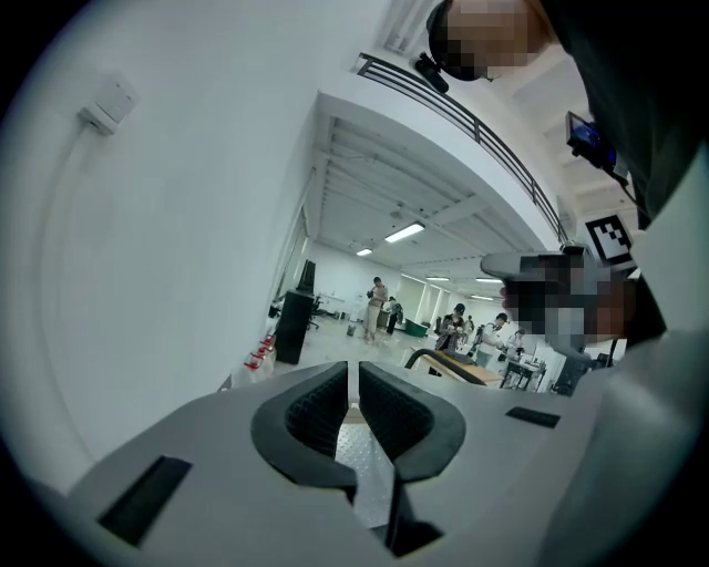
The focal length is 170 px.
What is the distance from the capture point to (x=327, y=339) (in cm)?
388.2

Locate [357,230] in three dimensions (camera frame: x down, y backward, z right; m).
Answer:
(-1.378, -4.305, 0.140)

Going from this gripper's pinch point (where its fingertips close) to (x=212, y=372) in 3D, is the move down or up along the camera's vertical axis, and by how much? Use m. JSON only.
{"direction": "down", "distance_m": 0.495}

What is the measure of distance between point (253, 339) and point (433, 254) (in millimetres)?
4432

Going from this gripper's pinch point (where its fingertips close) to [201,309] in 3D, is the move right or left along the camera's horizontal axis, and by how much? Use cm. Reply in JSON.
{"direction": "left", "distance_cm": 70.2}

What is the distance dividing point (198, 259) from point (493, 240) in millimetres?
3796

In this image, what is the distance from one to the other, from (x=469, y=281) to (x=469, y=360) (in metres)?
3.795

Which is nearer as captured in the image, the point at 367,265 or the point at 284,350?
the point at 284,350

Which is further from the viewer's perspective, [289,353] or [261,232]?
[289,353]

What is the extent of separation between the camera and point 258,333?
1.832 meters

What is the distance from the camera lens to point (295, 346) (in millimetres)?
2264

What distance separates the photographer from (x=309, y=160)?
1586mm

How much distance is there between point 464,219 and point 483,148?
4.196 ft

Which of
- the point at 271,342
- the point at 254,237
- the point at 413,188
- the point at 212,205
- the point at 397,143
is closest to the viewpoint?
the point at 212,205

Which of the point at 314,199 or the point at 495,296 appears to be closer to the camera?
the point at 314,199

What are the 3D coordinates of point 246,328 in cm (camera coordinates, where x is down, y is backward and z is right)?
(41.6, -134.5, -95.8)

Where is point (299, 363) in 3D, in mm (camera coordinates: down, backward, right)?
(1248, -2356, -803)

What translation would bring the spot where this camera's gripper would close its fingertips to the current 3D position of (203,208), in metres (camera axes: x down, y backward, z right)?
(-0.321, -0.344, -0.544)

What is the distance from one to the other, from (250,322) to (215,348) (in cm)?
65.9

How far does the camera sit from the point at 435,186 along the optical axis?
1.846 metres

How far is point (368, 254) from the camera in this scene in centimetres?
549.9

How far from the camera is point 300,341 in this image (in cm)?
227.9

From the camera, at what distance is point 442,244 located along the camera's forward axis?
3.463m

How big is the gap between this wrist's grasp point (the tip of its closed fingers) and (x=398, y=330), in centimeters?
599.5

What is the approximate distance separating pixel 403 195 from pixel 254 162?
2182 mm

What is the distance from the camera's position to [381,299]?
4.671 metres

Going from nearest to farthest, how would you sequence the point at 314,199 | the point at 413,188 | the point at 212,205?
the point at 212,205 → the point at 413,188 → the point at 314,199
